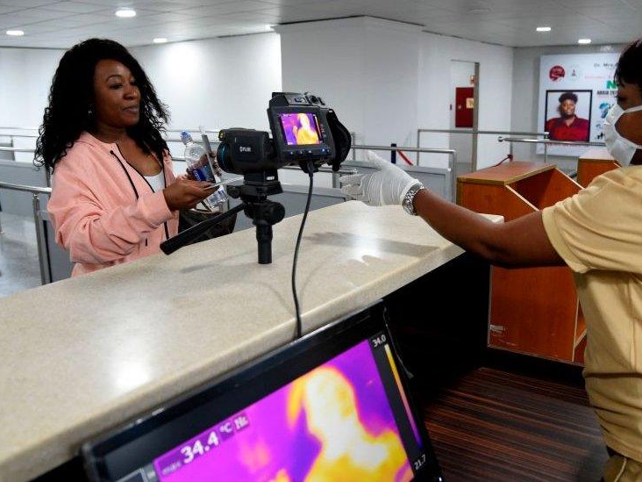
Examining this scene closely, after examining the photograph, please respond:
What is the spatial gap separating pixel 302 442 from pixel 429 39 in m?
8.39

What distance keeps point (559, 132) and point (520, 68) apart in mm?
1444

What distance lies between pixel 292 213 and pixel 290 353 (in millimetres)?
2944

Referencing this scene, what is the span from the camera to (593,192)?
84 centimetres

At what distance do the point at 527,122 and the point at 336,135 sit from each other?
11.1 m

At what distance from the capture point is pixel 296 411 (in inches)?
29.4

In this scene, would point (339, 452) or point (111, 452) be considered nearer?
point (111, 452)

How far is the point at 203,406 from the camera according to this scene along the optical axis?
646 mm

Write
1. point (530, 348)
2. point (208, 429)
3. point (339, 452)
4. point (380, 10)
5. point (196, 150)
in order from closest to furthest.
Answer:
point (208, 429), point (339, 452), point (196, 150), point (530, 348), point (380, 10)

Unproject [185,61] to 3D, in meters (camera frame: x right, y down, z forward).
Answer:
(-2.20, -2.91, 9.81)

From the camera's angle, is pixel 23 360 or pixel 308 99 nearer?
pixel 23 360

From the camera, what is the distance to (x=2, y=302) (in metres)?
0.92

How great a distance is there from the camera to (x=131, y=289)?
3.20 ft

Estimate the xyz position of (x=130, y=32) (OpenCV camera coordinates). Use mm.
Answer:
(-2552, -2799, 8114)

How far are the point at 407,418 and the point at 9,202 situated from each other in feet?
23.5

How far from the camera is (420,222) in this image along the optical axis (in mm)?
1395

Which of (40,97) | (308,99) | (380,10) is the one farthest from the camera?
(40,97)

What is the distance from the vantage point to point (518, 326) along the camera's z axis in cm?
192

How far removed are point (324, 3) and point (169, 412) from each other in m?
5.69

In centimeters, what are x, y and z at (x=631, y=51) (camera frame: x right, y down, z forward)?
(47, -29, 88)

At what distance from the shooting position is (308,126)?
3.49 feet

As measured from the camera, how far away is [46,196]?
15.7ft
